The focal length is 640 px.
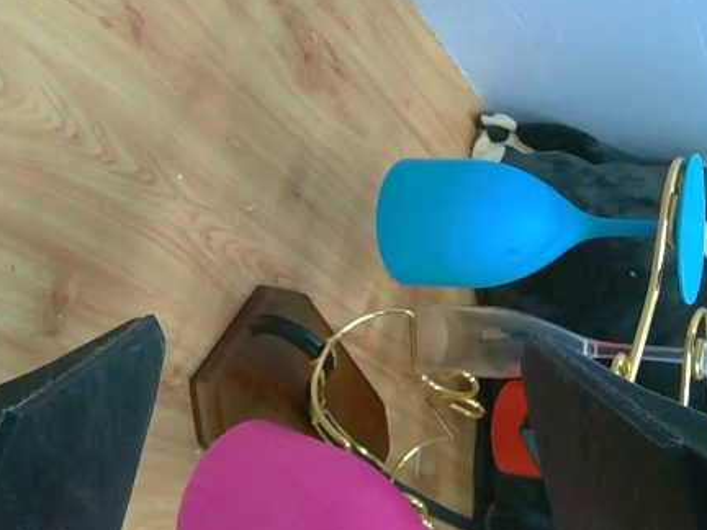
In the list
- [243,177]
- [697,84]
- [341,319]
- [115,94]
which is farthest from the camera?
[697,84]

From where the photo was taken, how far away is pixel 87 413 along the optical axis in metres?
0.106

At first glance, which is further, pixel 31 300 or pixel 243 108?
pixel 243 108

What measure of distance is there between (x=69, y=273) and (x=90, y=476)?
279mm

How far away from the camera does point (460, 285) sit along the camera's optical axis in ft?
1.282

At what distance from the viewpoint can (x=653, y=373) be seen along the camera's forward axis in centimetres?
59.3

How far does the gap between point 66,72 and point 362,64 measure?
0.285 metres

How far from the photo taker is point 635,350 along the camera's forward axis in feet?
0.901

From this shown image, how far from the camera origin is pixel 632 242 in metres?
0.613

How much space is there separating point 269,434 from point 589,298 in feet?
1.382

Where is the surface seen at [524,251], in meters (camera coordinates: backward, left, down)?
(-0.354, -0.094, -0.008)

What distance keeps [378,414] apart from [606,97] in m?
0.422

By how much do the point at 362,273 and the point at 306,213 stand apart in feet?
0.287

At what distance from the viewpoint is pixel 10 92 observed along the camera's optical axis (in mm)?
335

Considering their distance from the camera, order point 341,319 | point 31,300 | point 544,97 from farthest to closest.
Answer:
1. point 544,97
2. point 341,319
3. point 31,300

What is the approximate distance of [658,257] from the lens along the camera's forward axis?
0.297 meters

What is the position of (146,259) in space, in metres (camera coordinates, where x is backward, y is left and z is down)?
(-0.400, 0.130, -0.004)

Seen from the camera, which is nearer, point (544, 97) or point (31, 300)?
point (31, 300)

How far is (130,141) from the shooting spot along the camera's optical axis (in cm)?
39.1

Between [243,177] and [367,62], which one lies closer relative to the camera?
[243,177]

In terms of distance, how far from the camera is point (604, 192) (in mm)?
642

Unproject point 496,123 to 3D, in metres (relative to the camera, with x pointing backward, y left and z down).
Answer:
(-0.710, -0.158, -0.157)
